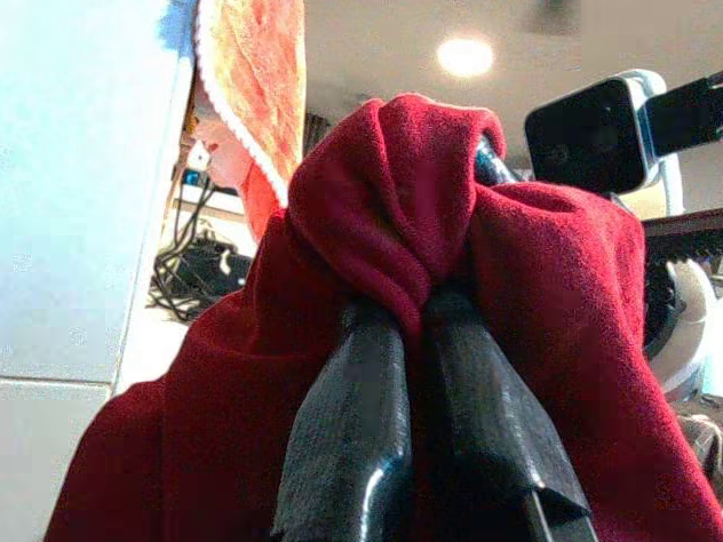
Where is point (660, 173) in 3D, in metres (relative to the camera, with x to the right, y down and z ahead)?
(0.113, -0.037, 0.173)

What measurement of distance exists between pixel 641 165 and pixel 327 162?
13.2 centimetres

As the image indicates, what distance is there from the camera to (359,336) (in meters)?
0.075

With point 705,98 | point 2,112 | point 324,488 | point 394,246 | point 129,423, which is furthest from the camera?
point 2,112

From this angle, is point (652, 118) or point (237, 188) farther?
point (237, 188)

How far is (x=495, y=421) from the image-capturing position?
0.197 ft

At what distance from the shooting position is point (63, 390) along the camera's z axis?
354mm

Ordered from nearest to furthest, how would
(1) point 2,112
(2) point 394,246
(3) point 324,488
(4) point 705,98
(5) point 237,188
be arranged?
(3) point 324,488 → (2) point 394,246 → (4) point 705,98 → (1) point 2,112 → (5) point 237,188

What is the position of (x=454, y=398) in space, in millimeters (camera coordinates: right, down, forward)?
(13, 18, 64)

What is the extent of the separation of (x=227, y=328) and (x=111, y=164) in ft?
0.897

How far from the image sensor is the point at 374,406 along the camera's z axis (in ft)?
0.201

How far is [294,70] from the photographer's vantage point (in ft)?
1.502

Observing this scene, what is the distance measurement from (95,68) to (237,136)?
4.68 inches

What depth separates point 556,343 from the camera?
83 millimetres

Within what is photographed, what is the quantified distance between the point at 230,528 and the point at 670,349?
0.141 meters

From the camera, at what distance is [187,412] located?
11.1cm

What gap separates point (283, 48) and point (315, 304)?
41.2 cm

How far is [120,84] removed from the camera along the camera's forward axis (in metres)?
0.334

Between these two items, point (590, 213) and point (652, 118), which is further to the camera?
point (652, 118)

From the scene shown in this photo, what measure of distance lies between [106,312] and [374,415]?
0.357m

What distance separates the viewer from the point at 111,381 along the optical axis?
36.8 centimetres

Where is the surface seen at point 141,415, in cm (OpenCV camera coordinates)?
(-5.8, 3.8, 12.2)
